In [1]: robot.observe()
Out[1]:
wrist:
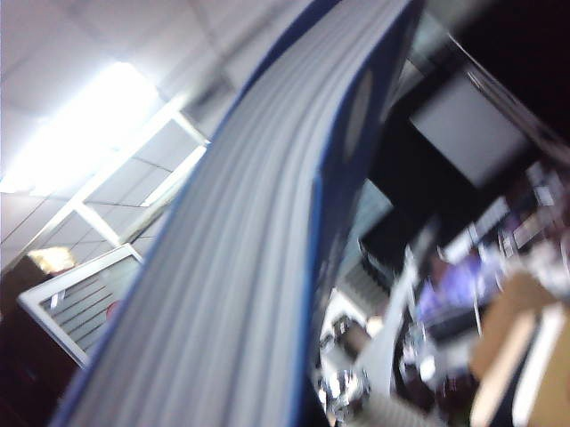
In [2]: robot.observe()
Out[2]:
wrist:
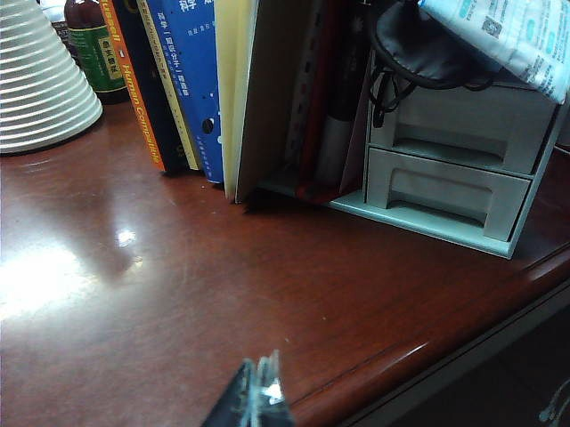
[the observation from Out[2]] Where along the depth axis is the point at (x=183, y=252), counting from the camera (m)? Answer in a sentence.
In camera coordinates, the point at (x=183, y=252) has a depth of 0.35 metres.
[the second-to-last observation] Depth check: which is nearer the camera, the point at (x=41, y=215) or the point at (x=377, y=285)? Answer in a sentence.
Comparing how far the point at (x=41, y=215) and the point at (x=377, y=285) are from the camera, the nearer is the point at (x=377, y=285).
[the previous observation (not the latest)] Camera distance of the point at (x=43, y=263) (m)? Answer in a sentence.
The point at (x=43, y=263) lies at roughly 2.43 metres from the camera.
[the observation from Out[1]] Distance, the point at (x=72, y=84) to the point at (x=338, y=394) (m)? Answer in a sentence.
The actual distance between the point at (x=72, y=84) and the point at (x=338, y=394) is close to 2.45 metres.
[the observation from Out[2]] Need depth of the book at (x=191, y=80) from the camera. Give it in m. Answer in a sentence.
From the lens, the book at (x=191, y=80) is about 0.36 metres away.
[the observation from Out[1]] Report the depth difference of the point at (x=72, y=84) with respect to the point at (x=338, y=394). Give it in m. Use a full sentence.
The depth of the point at (x=72, y=84) minus the depth of the point at (x=338, y=394) comes out to 1.80 metres.
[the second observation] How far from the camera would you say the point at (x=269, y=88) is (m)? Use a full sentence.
The camera's distance to the point at (x=269, y=88) comes out to 0.32 metres.
